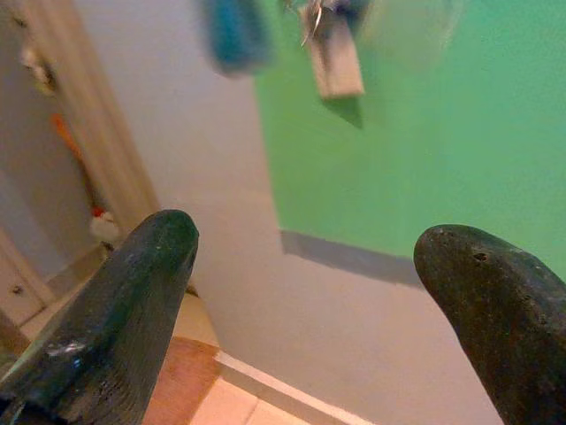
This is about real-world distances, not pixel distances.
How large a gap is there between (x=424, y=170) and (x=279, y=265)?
0.951 feet

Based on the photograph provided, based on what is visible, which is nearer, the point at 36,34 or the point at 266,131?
the point at 266,131

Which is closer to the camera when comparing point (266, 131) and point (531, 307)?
point (531, 307)

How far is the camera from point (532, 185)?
11.75 inches

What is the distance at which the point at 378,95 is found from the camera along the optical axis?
1.058ft

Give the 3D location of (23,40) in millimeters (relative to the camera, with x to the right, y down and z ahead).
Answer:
(-622, -406, 859)

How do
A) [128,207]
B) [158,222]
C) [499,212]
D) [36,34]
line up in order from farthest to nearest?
[128,207] > [36,34] > [499,212] > [158,222]

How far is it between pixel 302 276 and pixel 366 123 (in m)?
0.280

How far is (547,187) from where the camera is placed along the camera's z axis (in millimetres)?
293

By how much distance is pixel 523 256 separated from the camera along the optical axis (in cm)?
7.2

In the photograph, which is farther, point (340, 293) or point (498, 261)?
point (340, 293)

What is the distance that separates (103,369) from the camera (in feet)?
0.183

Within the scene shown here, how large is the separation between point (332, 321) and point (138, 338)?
54.2 cm

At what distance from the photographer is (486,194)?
0.321 metres

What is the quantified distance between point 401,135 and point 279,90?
0.439 feet

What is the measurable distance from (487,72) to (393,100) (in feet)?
0.245

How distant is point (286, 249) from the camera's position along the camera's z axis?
52.7 cm

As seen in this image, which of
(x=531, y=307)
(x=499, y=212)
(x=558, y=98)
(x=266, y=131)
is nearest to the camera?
(x=531, y=307)

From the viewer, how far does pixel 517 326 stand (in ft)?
0.213

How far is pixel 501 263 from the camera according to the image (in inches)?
2.81

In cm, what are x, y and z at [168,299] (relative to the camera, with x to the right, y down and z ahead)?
(-2.5, 2.0, 7.9)

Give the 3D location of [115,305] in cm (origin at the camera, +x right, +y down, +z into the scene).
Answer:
(-2.9, 1.7, 6.1)

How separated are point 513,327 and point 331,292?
0.476 meters
